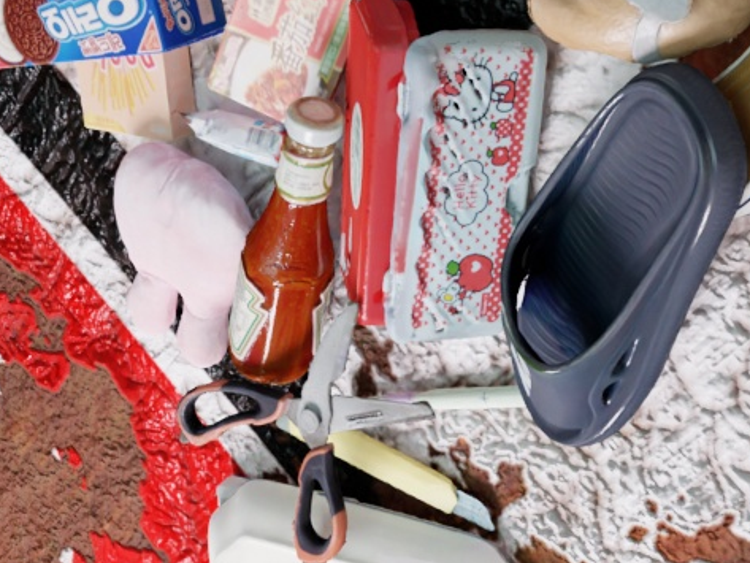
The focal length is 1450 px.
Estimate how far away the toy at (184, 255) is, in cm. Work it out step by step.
Opposite edges: (186, 153), (187, 364)
Actual size across the line of sight ≈ 14.3 cm
Size in pixels = √((187 − 186)² + (364 − 153)²) = 211 px
Distance from the camera = focal length × actual size ÷ size in pixels = 1450 × 14.3 ÷ 211 = 98.3 cm
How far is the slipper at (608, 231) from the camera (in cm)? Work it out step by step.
Opposite edges: (698, 71), (533, 422)
Actual size across the line of sight ≈ 20.3 cm
Size in pixels = √((698 − 533)² + (422 − 71)²) = 388 px
Distance from the camera = focal length × actual size ÷ size in pixels = 1450 × 20.3 ÷ 388 = 75.9 cm
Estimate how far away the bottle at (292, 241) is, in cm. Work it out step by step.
Opposite edges: (319, 96), (264, 385)
Actual size across the line of sight ≈ 18.3 cm
Size in pixels = √((319 − 264)² + (385 − 96)²) = 294 px
Distance from the camera = focal length × actual size ÷ size in pixels = 1450 × 18.3 ÷ 294 = 90.3 cm
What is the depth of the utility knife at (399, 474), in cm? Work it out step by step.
Opposite edges: (281, 418), (495, 527)
Actual size across the line of sight ≈ 16.0 cm
Size in pixels = √((495 − 281)² + (527 − 418)²) = 240 px
Distance from the camera = focal length × actual size ÷ size in pixels = 1450 × 16.0 ÷ 240 = 96.7 cm
